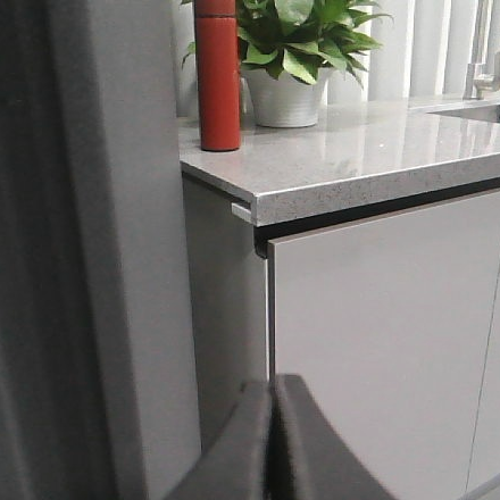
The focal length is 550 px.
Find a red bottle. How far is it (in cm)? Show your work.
Location: (216, 74)
Edge pixels: (197, 76), (238, 74)
Size in pixels = √((238 - 197)² + (76 - 74)²) = 41 px
Physical size ≈ 7.1 cm
Distance = focal length × physical size / size in pixels = 550 × 7.1 / 41 = 95.2 cm
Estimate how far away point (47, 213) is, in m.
0.172
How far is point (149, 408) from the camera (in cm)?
21.5
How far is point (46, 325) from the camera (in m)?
0.182
